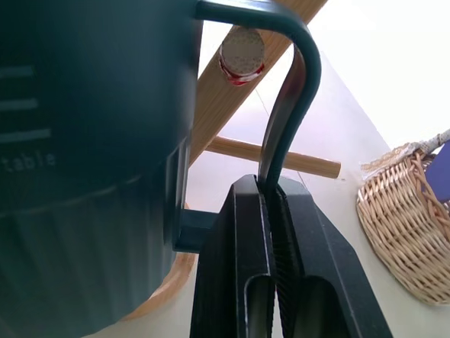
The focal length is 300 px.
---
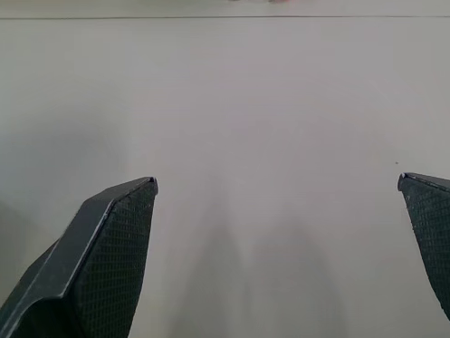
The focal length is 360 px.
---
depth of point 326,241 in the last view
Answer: Estimated at 13.2 cm.
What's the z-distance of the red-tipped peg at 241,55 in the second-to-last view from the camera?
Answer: Its depth is about 9.1 cm.
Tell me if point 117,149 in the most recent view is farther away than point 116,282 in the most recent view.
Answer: yes
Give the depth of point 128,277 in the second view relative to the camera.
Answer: The depth is 7.6 cm.
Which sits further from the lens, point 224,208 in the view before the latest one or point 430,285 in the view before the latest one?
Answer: Point 430,285 in the view before the latest one is further away.
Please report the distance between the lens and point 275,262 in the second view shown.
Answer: Maybe 12.8 cm.
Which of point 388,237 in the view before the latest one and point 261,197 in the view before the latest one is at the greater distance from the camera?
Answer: Point 388,237 in the view before the latest one is deeper.
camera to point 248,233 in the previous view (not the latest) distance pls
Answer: Estimated at 6.6 cm.
